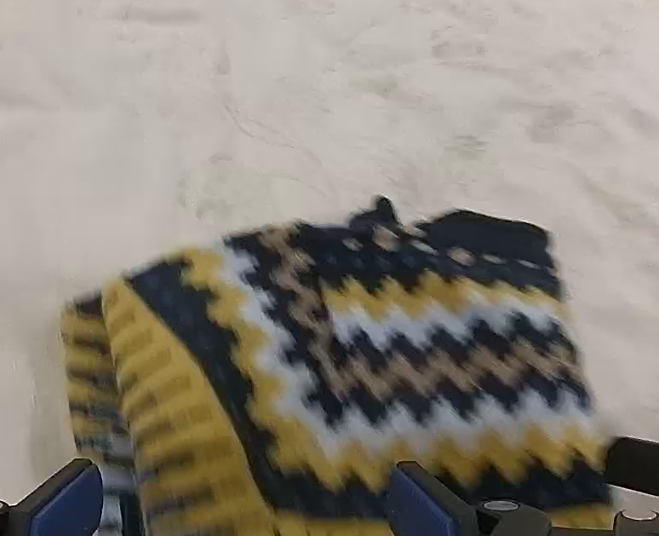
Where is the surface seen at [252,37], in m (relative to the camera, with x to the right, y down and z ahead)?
(-0.048, -0.155, 0.404)

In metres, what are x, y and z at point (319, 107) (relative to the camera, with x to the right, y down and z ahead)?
(-0.005, -0.098, 0.382)

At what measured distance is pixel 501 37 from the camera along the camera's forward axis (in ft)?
1.71

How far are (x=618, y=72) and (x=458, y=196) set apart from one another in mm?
340

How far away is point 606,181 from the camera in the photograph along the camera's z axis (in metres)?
0.46

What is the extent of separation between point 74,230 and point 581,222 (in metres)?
0.32

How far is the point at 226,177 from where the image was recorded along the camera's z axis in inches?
12.67

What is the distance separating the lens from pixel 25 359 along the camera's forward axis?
23.7 centimetres

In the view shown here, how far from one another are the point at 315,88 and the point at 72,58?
150 millimetres

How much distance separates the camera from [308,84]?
393 mm

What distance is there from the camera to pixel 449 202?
0.37 meters

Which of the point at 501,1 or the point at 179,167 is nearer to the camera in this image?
the point at 179,167

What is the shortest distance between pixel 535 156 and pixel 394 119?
111mm

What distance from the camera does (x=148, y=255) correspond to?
0.28 m

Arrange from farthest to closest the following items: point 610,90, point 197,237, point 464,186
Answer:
point 610,90
point 464,186
point 197,237

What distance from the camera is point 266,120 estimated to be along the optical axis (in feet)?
1.18

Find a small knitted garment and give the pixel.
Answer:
(390,357)
